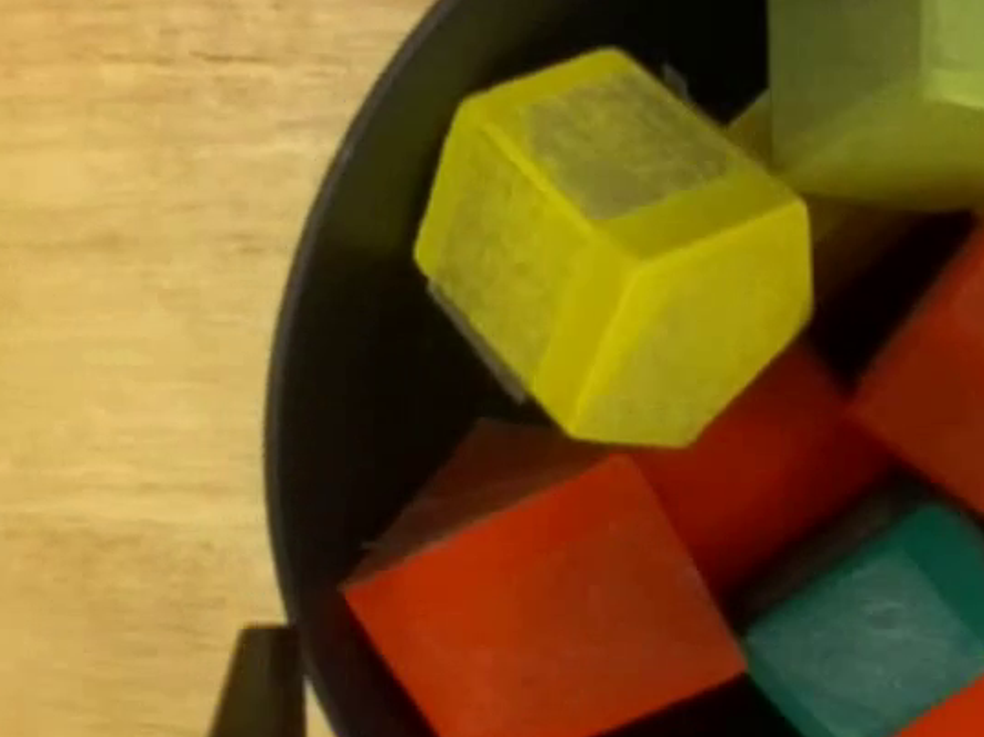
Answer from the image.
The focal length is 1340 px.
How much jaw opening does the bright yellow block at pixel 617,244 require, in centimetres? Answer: around 5.2cm
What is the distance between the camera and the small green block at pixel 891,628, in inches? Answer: around 7.4in
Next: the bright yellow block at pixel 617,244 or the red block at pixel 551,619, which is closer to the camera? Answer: the bright yellow block
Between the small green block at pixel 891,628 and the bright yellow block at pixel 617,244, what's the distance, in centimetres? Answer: around 7.0cm
